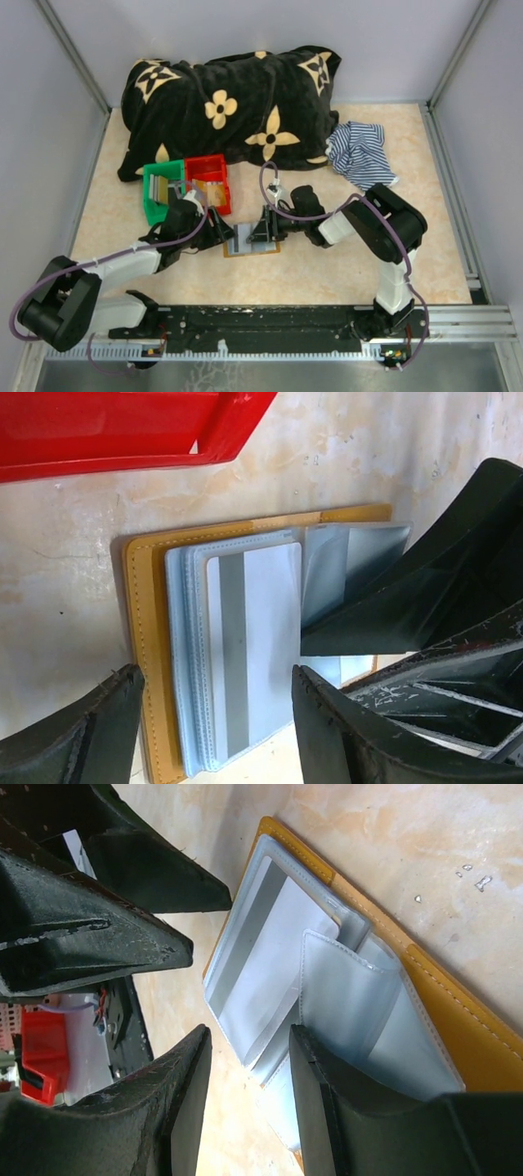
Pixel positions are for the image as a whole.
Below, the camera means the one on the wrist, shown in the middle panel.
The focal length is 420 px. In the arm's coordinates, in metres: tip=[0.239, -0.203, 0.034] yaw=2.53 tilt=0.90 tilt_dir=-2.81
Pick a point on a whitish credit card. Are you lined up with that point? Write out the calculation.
Whitish credit card: at (253, 643)
Spot straight below the gripper: (199, 668)
Offset right in the image ≈ 0.028 m
Offset up in the image ≈ 0.006 m
Image right, in the arm's axes = (cos(yaw), sin(yaw)) = (cos(2.53), sin(2.53)) = (-0.819, 0.574)
Image up, in the arm's axes = (-sin(yaw), cos(yaw)) = (-0.574, -0.819)
Move = offset right × image right + offset up × image up = 0.028 × (-0.819, 0.574) + 0.006 × (-0.574, -0.819) = (-0.026, 0.011) m
New position = tip + move = (0.239, -0.203) + (-0.026, 0.011) = (0.213, -0.192) m
Length of the move = √((-0.026)² + 0.011²) = 0.028 m
Lined up (within 0.02 m)? 0.028 ≥ 0.02, so no
